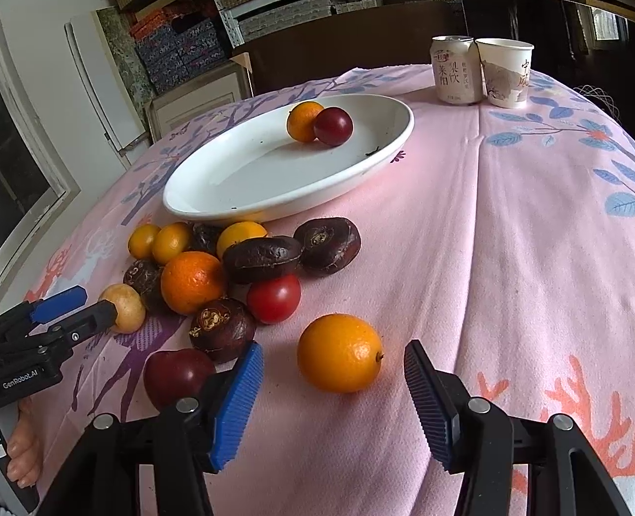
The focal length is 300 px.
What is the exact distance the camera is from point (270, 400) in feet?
0.458

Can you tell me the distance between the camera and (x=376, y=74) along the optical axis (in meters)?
0.482

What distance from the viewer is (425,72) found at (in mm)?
436

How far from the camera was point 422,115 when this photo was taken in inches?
12.37

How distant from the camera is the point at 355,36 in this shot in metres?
0.897

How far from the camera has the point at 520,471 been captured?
0.254ft

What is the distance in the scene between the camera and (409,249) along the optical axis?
0.180 m

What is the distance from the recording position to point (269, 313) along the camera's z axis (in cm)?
16.1

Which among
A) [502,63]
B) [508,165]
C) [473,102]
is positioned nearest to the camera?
[508,165]

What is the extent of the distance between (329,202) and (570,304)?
0.184 metres

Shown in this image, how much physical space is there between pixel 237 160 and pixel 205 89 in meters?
1.091

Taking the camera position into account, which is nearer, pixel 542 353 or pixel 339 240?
pixel 542 353

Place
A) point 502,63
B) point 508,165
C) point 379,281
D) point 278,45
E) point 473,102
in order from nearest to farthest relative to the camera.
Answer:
point 379,281, point 508,165, point 502,63, point 473,102, point 278,45

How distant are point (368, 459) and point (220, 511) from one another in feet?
0.249

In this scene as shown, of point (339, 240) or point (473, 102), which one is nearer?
point (339, 240)

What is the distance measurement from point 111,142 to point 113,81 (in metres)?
0.332

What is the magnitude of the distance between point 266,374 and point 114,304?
0.118 metres

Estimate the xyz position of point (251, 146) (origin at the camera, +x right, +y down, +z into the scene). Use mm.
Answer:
(-86, -143, 366)

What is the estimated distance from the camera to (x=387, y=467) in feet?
0.324

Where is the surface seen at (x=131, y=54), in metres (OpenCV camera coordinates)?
(-1.015, -1.096, 1.119)

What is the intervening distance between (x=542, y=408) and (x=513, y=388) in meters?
0.017

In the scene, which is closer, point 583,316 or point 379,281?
point 583,316

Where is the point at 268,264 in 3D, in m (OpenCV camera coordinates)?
(-0.025, 0.003, 0.150)
